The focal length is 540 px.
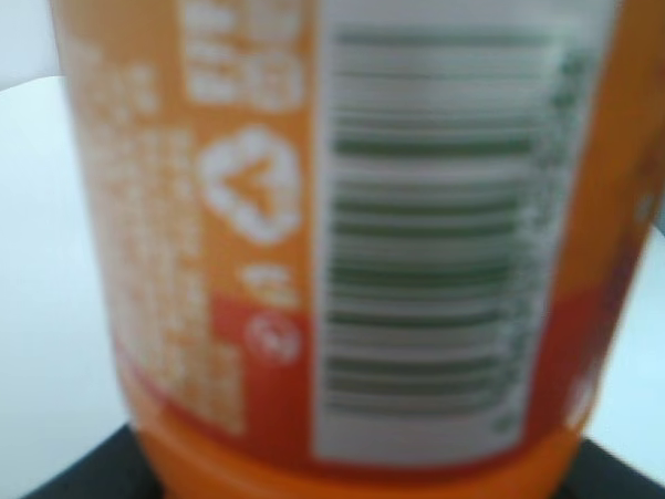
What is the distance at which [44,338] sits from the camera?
0.232m

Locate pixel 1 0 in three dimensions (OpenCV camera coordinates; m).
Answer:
(-0.344, -0.259, 0.559)

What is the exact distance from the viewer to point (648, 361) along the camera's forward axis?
247 millimetres

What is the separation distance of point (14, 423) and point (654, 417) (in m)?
0.238

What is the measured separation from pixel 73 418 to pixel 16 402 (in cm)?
2.4

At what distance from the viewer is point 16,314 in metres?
0.244

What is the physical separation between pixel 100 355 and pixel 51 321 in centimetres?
3.5

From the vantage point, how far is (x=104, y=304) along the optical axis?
0.246m

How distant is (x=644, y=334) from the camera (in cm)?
26.3

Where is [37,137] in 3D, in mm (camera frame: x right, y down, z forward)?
(-238, -90, 438)

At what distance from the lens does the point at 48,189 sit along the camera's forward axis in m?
0.356

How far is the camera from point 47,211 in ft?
1.082

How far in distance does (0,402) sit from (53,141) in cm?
29.0

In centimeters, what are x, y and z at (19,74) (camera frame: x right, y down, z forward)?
(-34.5, -19.3, 59.6)

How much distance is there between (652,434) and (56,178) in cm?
36.8

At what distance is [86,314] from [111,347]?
3.2 cm

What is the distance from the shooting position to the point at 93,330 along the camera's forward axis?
23.9 centimetres

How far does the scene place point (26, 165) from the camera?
0.388 m
